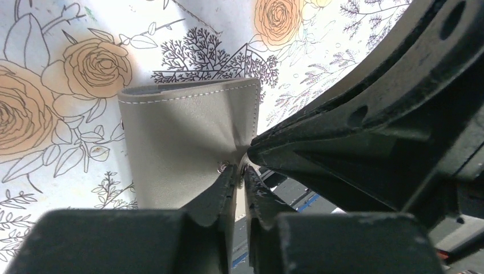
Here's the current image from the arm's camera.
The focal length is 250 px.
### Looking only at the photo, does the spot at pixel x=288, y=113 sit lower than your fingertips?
no

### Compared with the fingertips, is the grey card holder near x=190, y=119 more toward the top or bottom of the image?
top

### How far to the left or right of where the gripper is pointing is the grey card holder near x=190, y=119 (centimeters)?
left 2.4 centimeters

